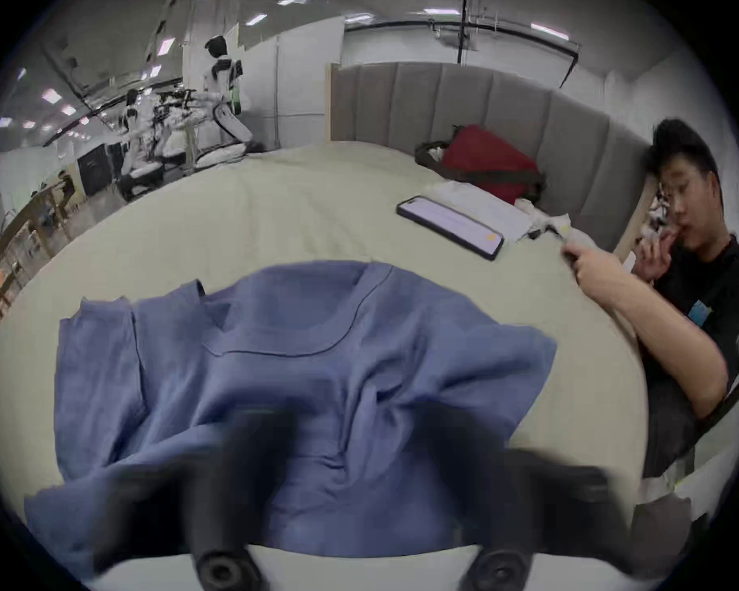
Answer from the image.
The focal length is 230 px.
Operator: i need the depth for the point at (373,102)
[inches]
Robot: 25.9 in
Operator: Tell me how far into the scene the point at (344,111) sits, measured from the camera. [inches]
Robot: 30.4 in
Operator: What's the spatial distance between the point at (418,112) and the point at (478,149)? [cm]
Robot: 25.0 cm
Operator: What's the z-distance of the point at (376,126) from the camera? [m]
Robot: 0.717 m
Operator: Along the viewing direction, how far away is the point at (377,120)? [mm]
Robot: 698 mm
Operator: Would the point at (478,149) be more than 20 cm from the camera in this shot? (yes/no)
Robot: yes
